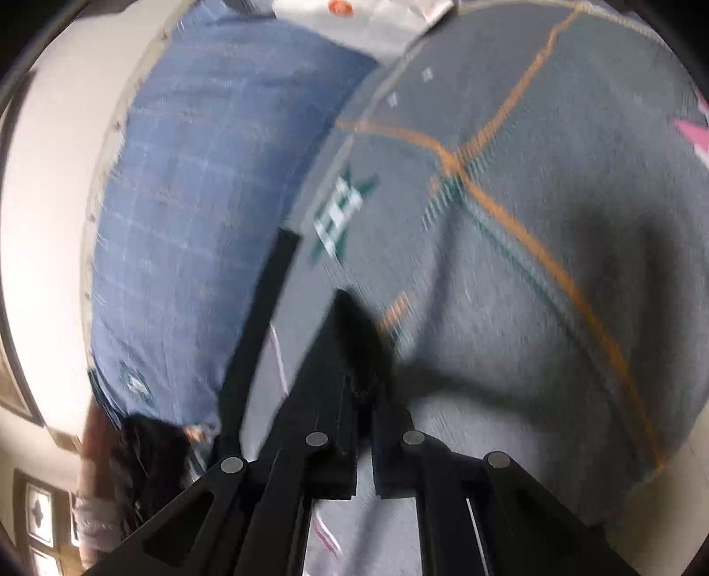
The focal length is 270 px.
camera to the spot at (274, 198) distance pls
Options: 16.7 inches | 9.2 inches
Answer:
16.7 inches
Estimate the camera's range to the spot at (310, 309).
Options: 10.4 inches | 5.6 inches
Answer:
10.4 inches
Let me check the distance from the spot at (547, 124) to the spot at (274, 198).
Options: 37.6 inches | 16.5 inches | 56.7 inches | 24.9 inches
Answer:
16.5 inches
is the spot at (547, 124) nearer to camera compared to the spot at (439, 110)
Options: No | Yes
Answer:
Yes
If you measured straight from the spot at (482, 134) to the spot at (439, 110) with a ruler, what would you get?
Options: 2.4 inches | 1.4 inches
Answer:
2.4 inches
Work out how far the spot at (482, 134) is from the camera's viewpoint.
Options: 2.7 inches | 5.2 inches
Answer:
5.2 inches
